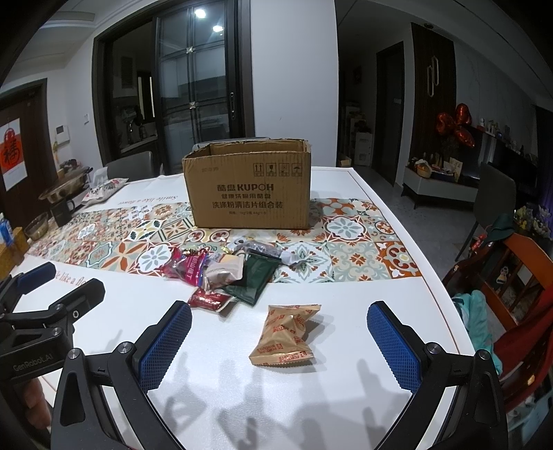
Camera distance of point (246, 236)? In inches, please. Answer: ~15.3 in
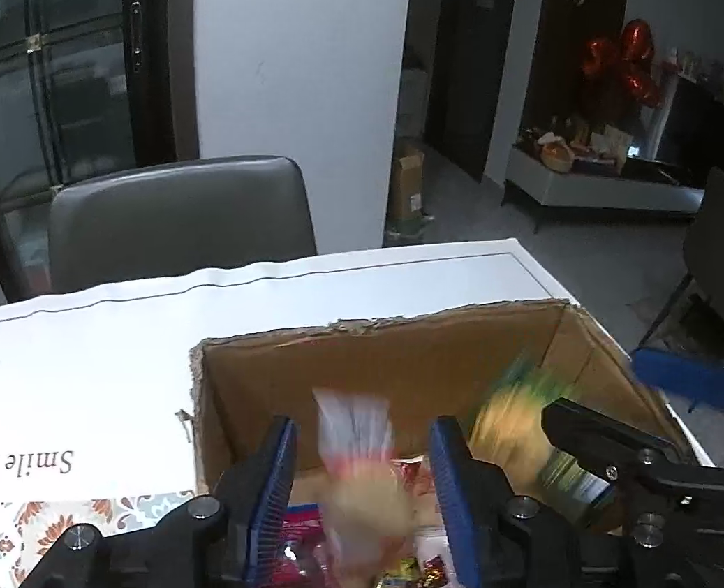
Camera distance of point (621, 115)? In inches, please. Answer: ~83.8 in
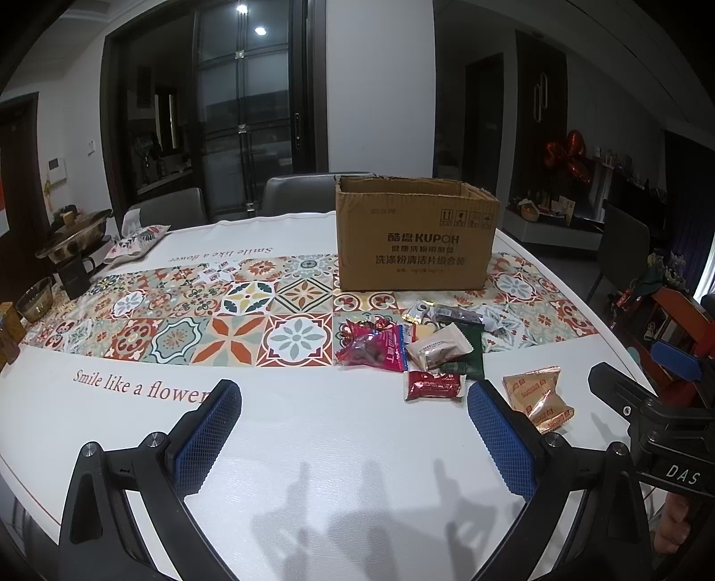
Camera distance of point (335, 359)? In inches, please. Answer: ~12.0 in
